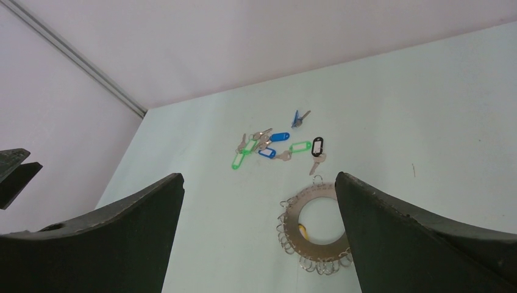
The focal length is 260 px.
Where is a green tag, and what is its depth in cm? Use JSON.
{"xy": [300, 146], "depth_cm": 56.5}
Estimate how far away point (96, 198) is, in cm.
86.9
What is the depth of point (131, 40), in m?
0.741
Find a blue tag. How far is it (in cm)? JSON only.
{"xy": [280, 137], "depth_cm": 60.5}
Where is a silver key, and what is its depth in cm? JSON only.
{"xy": [318, 159], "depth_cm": 52.8}
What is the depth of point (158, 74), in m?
0.833
